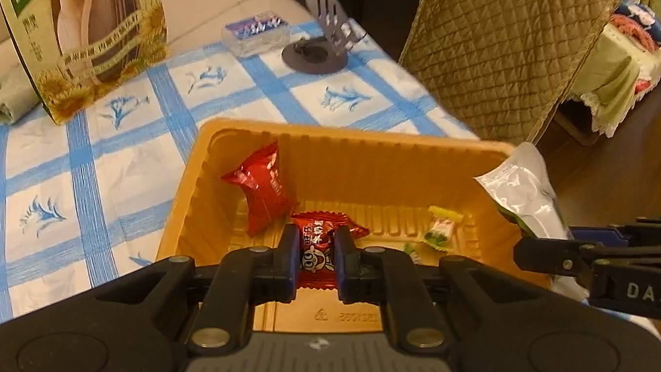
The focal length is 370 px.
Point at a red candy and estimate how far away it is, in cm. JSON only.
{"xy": [255, 175], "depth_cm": 27.4}
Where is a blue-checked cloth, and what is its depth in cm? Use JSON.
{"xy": [46, 210], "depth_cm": 28.2}
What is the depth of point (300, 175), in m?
0.31
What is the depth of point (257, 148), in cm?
29.4
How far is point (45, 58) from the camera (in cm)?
30.3
